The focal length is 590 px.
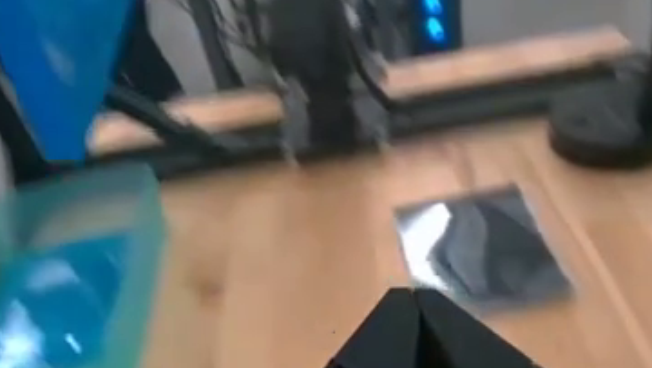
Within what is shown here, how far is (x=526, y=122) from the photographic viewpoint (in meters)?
0.666

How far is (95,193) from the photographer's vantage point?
2.072ft

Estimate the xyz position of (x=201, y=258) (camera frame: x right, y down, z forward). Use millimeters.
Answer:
(-121, 74, 581)

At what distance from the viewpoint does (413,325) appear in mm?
84

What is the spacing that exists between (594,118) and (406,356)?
59.7 centimetres

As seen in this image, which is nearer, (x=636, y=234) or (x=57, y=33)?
(x=57, y=33)

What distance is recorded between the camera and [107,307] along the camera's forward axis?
0.547m

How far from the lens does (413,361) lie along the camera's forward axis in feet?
0.239

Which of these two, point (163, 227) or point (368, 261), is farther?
point (163, 227)

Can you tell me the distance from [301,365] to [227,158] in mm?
313

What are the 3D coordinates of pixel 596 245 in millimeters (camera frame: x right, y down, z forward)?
(238, 54, 493)

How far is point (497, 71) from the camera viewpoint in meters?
0.761

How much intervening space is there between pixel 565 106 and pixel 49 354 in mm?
565

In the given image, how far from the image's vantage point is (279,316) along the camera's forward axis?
19.70 inches

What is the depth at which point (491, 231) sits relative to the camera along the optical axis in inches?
20.82

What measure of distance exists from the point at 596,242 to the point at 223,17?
166.1cm

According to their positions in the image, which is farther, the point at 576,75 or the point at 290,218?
the point at 576,75
